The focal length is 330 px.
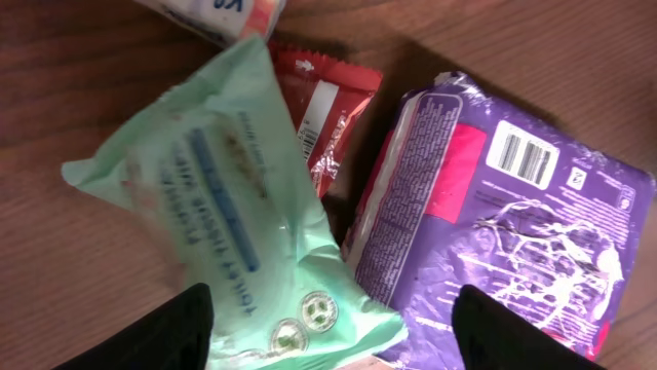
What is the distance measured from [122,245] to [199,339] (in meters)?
0.080

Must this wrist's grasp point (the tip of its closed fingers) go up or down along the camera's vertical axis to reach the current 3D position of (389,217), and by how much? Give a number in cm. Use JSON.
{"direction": "up", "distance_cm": 2.1}

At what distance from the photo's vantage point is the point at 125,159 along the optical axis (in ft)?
0.323

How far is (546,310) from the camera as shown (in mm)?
140

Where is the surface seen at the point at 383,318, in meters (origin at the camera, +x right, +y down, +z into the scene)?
(0.019, 0.048, 0.120)

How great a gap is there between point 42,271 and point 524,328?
7.00 inches

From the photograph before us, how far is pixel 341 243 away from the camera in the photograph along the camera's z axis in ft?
0.573

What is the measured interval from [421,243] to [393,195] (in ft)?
0.077

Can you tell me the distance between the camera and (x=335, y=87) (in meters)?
0.141

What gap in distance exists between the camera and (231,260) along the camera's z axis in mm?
101

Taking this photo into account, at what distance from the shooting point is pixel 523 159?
0.131 meters

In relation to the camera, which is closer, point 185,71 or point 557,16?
point 185,71

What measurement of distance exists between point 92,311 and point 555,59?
27.9 centimetres

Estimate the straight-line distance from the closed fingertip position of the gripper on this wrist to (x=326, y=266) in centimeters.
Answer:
2.6

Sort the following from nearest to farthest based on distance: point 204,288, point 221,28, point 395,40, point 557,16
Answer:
point 204,288 → point 221,28 → point 395,40 → point 557,16

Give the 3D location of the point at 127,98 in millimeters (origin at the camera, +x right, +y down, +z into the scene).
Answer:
(-86, -37, 140)

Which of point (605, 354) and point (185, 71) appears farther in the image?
point (605, 354)

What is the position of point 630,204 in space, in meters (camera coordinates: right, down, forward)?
(0.137, 0.008, 0.151)

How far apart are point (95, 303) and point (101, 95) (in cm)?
9.1

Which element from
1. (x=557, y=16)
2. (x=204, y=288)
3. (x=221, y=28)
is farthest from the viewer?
(x=557, y=16)

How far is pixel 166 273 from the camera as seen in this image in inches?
6.07

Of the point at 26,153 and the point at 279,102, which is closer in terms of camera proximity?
the point at 279,102

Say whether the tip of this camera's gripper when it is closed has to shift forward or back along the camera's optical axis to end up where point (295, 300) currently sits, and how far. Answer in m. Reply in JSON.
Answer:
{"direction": "forward", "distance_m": 0.017}

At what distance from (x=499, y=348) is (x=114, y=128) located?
0.515 ft

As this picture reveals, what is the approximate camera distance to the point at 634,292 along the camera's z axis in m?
0.244

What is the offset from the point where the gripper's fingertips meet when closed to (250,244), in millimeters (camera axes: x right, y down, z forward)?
(-24, -16, 9)

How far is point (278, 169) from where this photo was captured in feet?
0.361
